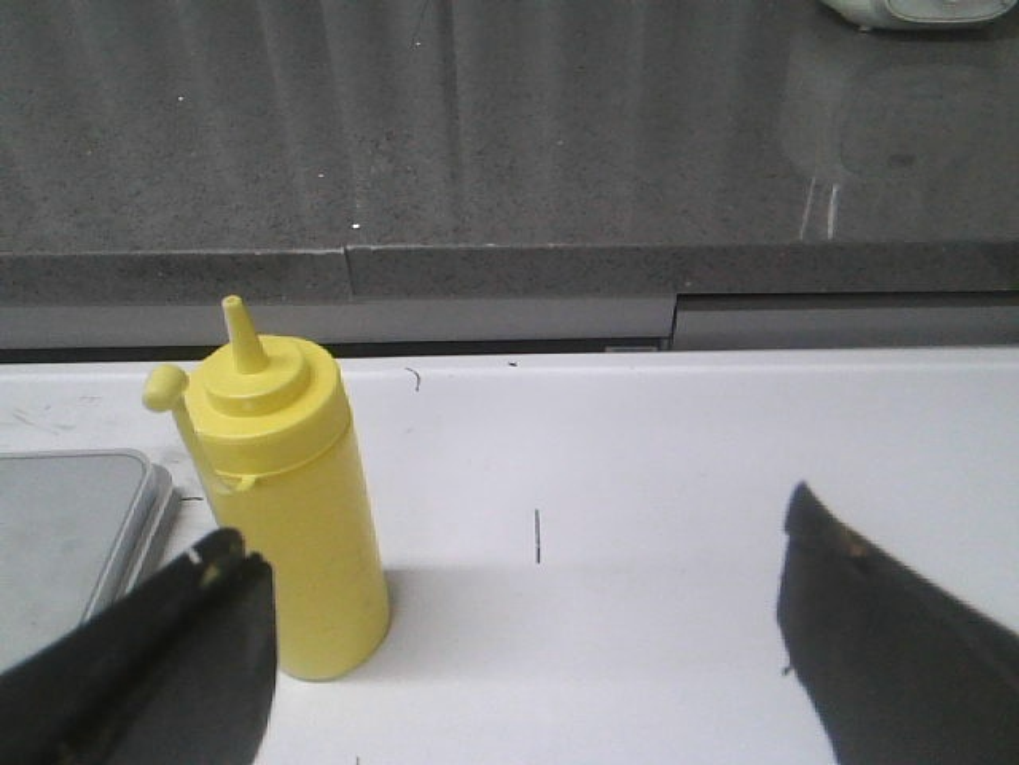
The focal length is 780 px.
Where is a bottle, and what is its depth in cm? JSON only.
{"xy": [263, 418], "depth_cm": 28.1}
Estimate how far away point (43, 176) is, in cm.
60.2
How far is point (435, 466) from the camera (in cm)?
48.6
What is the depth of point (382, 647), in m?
0.39
